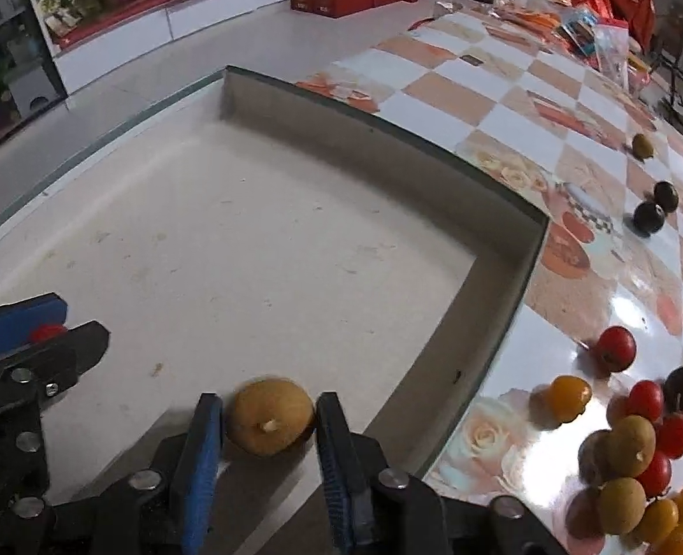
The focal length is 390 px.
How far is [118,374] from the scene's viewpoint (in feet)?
0.427

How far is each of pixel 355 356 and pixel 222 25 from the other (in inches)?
81.68

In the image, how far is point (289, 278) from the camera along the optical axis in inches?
6.52

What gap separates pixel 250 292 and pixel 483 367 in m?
0.097

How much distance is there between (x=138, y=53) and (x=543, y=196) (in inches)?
68.84

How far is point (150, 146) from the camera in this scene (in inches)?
7.61

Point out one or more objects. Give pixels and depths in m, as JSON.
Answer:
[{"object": "tan round fruit", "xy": [269, 415], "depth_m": 0.101}]

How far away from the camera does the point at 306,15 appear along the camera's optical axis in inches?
70.83

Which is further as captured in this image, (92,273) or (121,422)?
(92,273)

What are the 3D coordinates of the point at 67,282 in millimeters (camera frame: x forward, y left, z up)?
(152, 128, 0)

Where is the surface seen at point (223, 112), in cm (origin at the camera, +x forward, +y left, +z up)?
(22.7, 7.1, 10.7)

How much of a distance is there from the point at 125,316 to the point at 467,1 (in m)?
0.952

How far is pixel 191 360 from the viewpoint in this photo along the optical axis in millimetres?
139

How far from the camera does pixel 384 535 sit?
66 millimetres

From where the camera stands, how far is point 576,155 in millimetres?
267

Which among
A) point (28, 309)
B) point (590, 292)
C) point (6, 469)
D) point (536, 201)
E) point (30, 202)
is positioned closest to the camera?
point (6, 469)

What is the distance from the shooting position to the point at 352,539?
0.064 meters

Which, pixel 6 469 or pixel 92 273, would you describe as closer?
pixel 6 469
